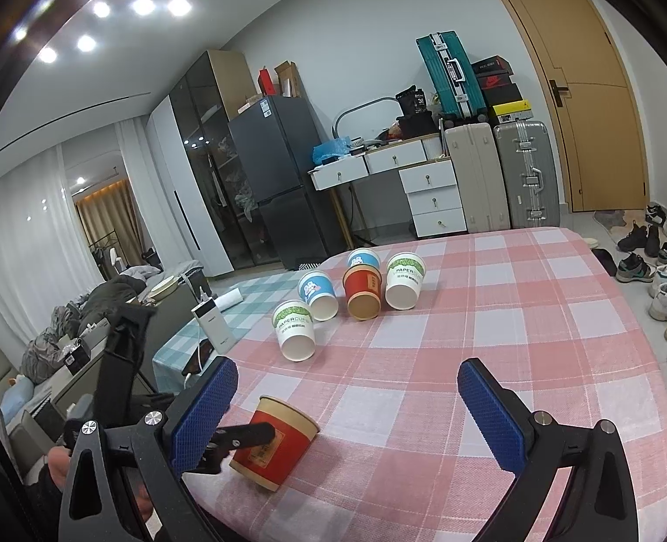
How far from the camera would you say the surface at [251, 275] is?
around 251.7 centimeters
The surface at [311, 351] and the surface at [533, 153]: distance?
around 162.3 centimeters
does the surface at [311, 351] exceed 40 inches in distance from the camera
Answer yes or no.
no
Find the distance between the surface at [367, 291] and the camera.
around 42.8 centimeters
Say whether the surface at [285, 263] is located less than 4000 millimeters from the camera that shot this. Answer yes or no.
yes
